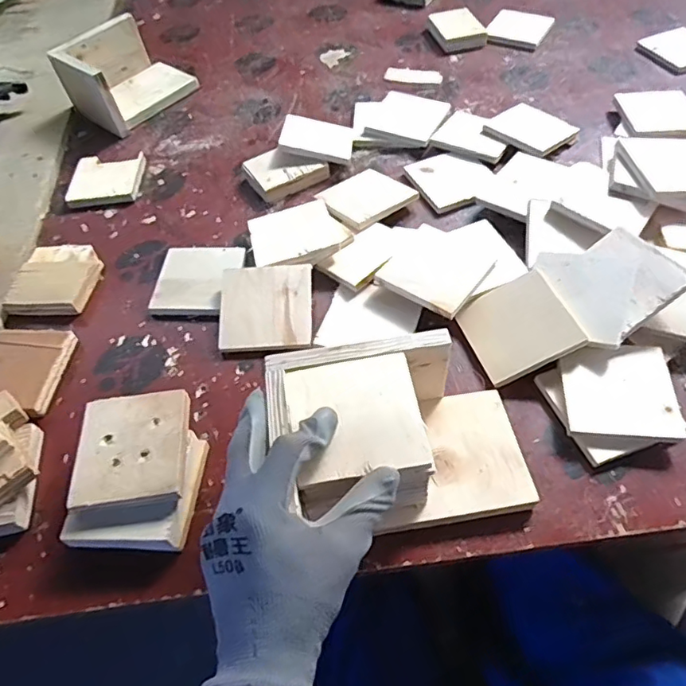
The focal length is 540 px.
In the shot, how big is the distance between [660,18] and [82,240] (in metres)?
0.952

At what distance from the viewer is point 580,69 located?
78.9 cm

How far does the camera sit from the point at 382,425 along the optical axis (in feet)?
1.237

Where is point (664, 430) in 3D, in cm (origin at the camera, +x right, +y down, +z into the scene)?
(26.0, 7.0, 43.6)

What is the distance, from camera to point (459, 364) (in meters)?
0.501

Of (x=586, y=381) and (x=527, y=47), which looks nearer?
(x=586, y=381)

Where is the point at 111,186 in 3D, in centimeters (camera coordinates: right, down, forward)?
(-29.1, -19.6, 67.7)

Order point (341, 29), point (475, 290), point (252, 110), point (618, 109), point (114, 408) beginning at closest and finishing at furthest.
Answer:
point (114, 408)
point (475, 290)
point (618, 109)
point (252, 110)
point (341, 29)

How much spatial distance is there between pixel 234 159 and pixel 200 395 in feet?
1.191

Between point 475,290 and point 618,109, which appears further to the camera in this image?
point 618,109

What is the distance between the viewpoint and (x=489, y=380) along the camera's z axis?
0.487 m

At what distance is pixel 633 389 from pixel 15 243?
68.0 centimetres

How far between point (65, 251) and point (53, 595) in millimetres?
366

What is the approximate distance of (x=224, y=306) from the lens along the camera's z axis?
21.04 inches

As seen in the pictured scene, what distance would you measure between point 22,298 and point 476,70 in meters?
0.693

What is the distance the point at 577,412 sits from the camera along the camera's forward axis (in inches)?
17.80

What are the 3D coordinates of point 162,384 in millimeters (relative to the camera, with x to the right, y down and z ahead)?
(-171, 40, 511)

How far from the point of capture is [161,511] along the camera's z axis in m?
0.402

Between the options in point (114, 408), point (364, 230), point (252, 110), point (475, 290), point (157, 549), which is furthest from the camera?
point (252, 110)

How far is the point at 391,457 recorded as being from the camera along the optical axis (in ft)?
1.191

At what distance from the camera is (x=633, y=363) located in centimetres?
47.3

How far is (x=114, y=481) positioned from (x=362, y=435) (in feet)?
0.632

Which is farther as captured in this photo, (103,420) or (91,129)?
(91,129)
